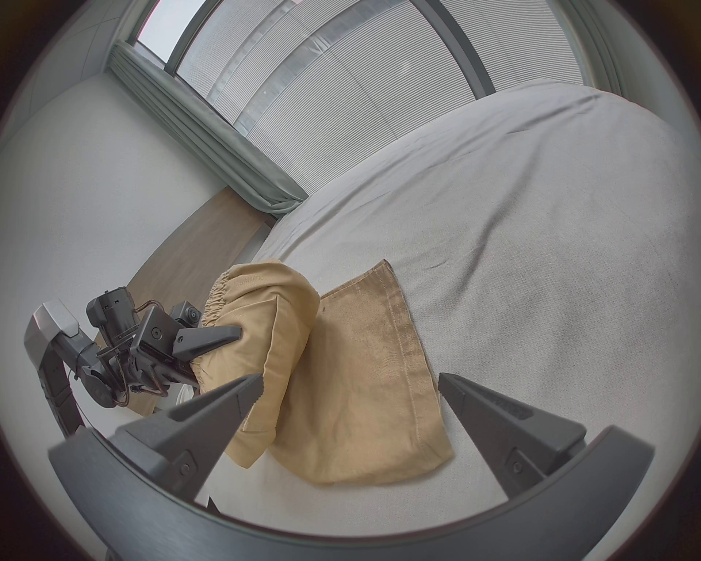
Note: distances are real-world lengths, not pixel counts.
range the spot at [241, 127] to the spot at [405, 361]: 162.5 cm.
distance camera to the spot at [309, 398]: 22.4 cm.
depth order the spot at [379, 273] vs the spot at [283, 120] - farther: The spot at [283, 120].
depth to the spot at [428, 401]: 14.2 cm.
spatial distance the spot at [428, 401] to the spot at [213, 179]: 163.4 cm.
